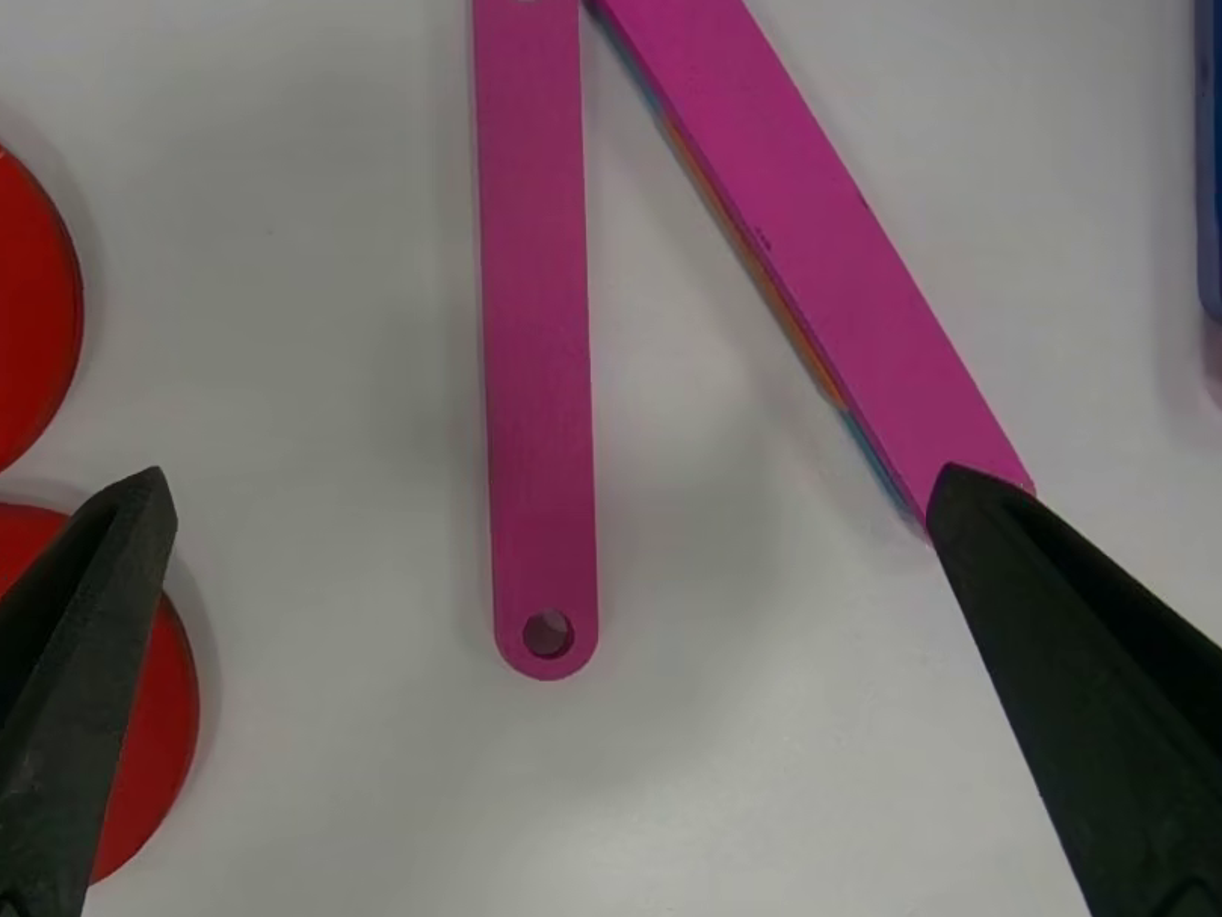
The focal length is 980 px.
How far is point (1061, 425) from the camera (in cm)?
17.7
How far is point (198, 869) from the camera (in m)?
0.18
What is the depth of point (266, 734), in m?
0.17
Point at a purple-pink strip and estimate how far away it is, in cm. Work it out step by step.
Pixel: (769, 206)
Opposite edges: (766, 273), (868, 209)
Apparent size = sqrt((868 - 766)^2 + (273 - 209)^2) = 120 px
Actual size: about 2.0 cm
Depth = focal length * actual size / apparent size = 980 * 2.0 / 120 = 16.3 cm
